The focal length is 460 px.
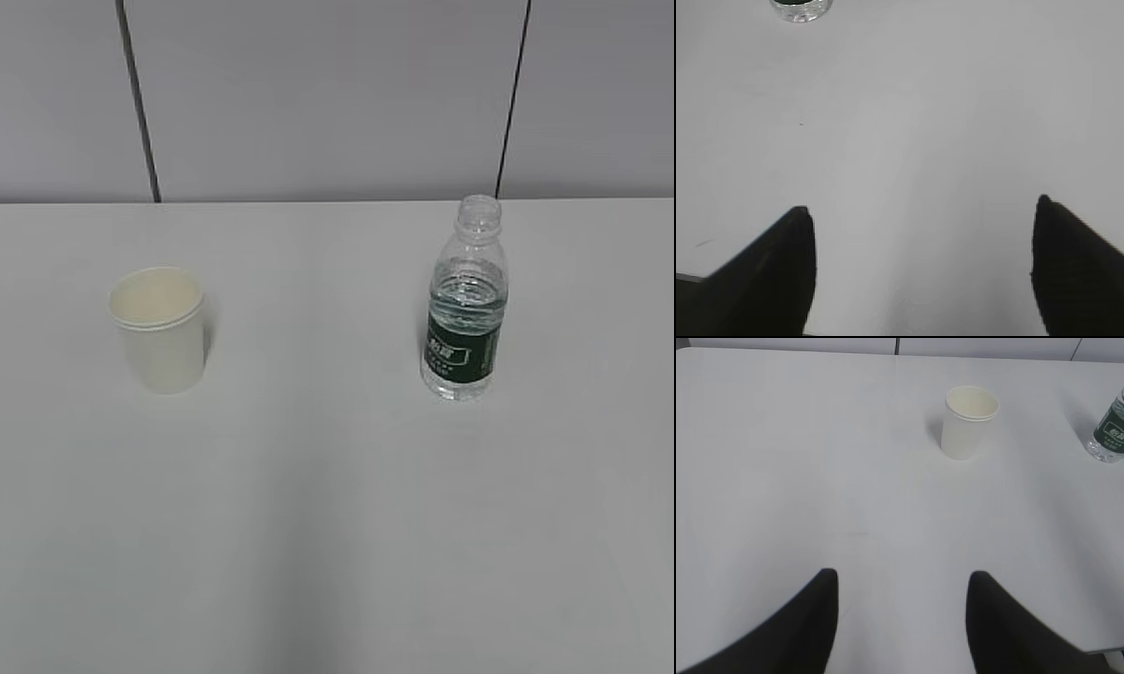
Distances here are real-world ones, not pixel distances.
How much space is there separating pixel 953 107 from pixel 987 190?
90 mm

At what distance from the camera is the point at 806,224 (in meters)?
0.112

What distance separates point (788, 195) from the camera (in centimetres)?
38.0

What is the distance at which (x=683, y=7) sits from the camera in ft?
1.582

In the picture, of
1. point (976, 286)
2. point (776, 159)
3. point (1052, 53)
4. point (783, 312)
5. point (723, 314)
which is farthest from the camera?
point (1052, 53)

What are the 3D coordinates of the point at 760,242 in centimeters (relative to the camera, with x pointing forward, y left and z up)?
(10.1, 2.9, -1.5)

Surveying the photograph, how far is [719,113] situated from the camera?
41.9 centimetres

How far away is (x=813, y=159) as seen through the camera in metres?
0.396

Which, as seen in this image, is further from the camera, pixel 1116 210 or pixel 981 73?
pixel 981 73

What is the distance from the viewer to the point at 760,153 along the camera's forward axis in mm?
398

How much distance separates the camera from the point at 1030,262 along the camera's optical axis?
0.350 m

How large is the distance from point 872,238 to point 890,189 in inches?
1.71

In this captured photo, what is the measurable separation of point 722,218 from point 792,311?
0.287 metres

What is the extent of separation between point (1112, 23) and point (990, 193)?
257 millimetres

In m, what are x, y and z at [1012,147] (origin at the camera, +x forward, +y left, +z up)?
(0.400, -0.099, 0.018)

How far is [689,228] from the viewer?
366mm

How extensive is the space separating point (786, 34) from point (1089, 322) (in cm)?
44.0

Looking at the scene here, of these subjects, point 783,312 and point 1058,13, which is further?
point 1058,13

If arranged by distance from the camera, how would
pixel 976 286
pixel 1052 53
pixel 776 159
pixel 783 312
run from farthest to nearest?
pixel 1052 53, pixel 776 159, pixel 976 286, pixel 783 312

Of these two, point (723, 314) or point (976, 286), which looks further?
point (976, 286)

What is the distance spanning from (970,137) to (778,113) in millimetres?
173

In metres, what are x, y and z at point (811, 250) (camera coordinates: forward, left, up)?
(0.118, 0.022, -0.020)

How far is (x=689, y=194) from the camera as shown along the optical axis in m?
0.380
